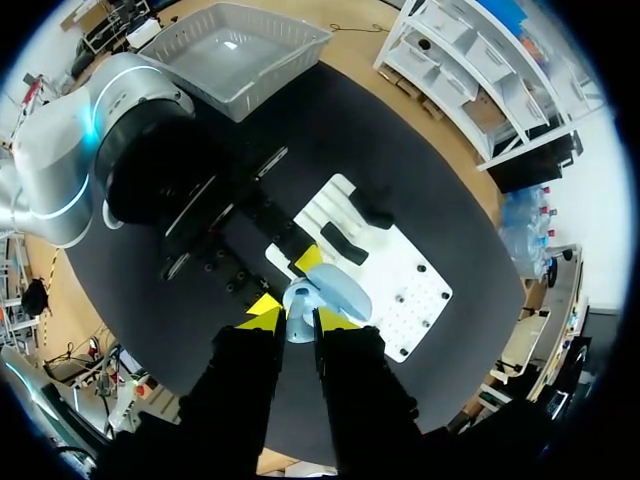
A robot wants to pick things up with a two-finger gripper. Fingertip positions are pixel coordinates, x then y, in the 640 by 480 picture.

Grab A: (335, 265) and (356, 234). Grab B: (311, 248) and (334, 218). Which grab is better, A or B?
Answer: A

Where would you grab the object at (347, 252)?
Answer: [[335, 258], [347, 232]]

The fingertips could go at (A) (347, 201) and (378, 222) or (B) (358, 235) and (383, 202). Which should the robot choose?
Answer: B

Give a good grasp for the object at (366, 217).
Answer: [[348, 187], [379, 237]]

